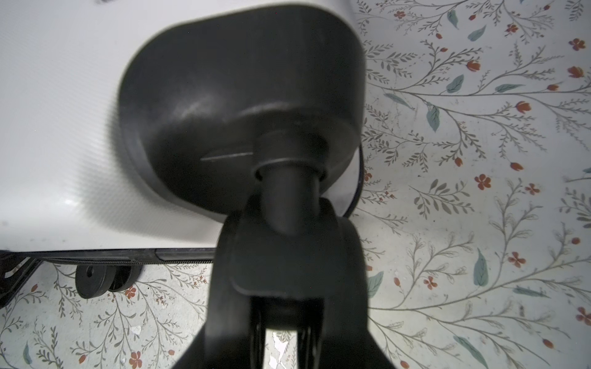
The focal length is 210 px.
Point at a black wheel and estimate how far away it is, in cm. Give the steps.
Location: (95, 277)
Endpoints: (75, 281), (113, 281)
Size in the image = 113 - 75 = 38 px
Real size: about 4.4 cm
Depth = focal length * real size / size in the image = 210 * 4.4 / 38 = 24.3 cm
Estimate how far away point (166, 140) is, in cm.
6.2
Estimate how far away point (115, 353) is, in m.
0.260
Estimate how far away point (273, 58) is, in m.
0.055
